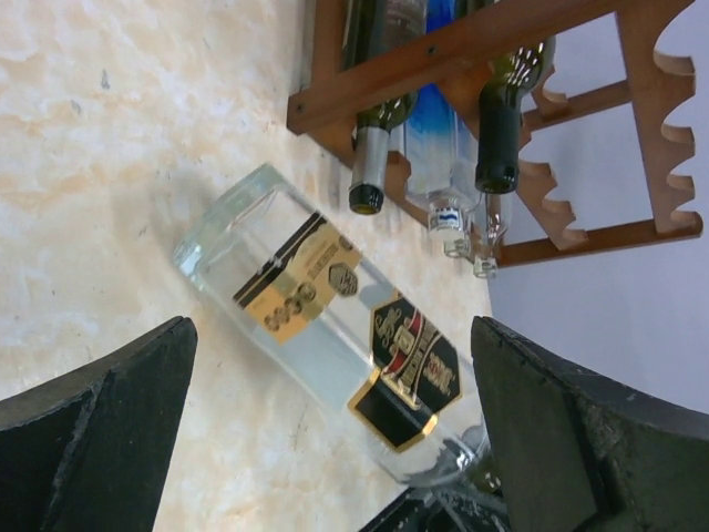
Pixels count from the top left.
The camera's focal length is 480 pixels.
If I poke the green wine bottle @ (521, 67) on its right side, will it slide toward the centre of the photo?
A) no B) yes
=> B
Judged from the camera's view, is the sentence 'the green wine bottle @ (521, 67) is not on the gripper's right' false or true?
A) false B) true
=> A
